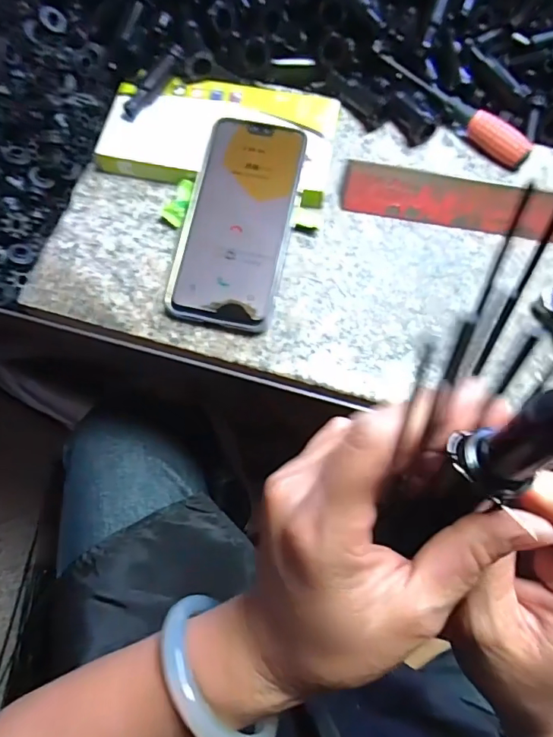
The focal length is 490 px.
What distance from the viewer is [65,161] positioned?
0.38 m

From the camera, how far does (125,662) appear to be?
0.751ft

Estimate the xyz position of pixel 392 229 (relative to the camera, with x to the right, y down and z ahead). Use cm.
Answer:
(9.0, -10.8, 37.8)

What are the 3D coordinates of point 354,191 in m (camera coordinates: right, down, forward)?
(0.061, -0.138, 0.379)

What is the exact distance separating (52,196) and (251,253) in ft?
0.56

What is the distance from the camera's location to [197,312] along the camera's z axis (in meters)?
0.34

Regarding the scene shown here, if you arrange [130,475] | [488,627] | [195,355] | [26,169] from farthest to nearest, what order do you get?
[130,475] > [26,169] > [195,355] > [488,627]

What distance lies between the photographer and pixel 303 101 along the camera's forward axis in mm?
395

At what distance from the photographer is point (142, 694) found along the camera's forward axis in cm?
22.0

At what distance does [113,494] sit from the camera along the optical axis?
43.2cm

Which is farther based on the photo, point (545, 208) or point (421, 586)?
point (545, 208)

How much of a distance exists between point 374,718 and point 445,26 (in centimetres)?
55.4

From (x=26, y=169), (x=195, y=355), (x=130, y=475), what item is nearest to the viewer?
(x=195, y=355)

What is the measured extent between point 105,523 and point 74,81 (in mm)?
366

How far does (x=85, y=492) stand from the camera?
17.17 inches

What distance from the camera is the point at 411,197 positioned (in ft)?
1.24

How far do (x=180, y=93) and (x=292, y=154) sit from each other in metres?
0.12

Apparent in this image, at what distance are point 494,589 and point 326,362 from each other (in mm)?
183

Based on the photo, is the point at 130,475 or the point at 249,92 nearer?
the point at 249,92

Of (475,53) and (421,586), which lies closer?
(421,586)

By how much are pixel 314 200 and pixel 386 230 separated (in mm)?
61

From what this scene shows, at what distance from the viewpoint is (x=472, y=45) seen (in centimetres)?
39.9

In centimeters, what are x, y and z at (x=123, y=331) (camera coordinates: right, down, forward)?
(-10.9, -2.6, 34.5)
